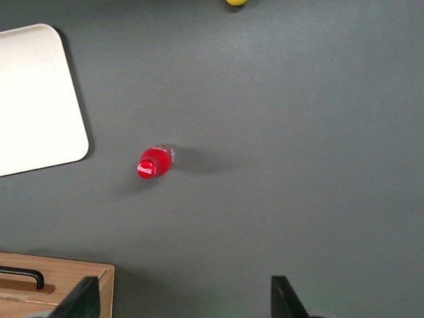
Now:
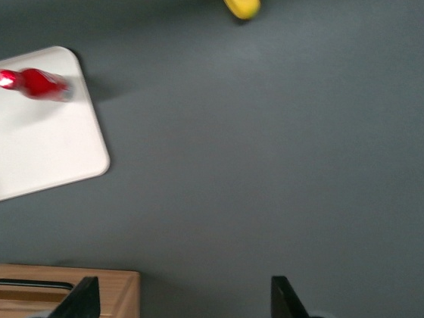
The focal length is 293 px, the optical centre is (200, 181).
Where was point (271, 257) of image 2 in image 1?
[255, 258]
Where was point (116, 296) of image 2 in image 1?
hidden
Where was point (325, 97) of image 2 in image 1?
[317, 91]
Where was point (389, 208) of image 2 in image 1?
[381, 212]
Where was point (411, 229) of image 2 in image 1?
[404, 236]
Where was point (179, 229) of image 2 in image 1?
[159, 222]
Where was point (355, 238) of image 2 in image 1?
[344, 242]
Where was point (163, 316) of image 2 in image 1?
[139, 314]
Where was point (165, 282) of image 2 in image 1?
[142, 278]
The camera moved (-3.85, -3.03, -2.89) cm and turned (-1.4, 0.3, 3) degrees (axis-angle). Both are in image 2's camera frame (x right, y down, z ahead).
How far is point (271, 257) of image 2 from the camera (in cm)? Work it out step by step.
In image 1: (255, 258)
Lens distortion: small
Without the rotation = (255, 258) rotated by (1.4, -0.3, -3) degrees = (257, 247)
Disparity in x = 257 - 271 = -14 px
Pixels from centre = 257 - 200 = 57 px
Depth = (focal length * move right - pixels from centre * move ahead) / disparity = (293 * (-3.85) - 57 * (-2.89)) / (-14) = (-1128.05 - (-164.73)) / (-14) = -963.32 / (-14) = 68.8 cm
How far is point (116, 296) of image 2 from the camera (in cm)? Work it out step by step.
In image 1: hidden, so can't triangulate
Depth ≈ 55.6 cm
